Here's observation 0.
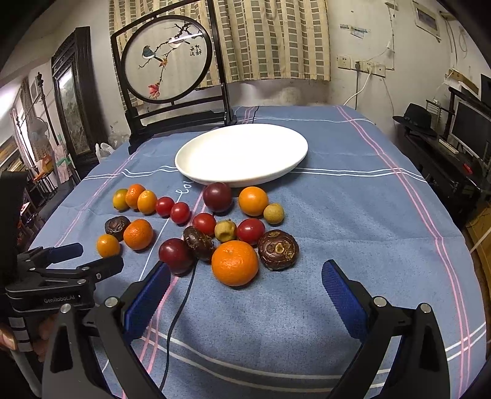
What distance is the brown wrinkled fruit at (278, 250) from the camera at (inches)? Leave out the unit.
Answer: 7.3
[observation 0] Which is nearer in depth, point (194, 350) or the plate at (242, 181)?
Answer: point (194, 350)
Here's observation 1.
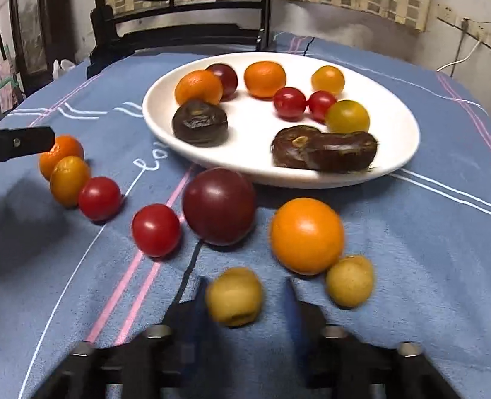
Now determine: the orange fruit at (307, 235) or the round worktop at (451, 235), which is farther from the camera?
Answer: round worktop
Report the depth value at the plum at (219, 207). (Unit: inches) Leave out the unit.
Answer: 4.8
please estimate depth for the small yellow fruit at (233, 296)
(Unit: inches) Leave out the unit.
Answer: 4.0
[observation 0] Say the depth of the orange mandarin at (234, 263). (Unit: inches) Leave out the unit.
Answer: 6.4
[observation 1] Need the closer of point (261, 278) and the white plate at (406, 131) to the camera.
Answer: point (261, 278)
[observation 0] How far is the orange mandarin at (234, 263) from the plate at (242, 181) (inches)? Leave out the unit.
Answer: 5.0
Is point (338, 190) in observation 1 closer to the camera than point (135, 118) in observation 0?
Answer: Yes
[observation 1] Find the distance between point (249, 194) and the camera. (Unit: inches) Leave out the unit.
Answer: 5.1
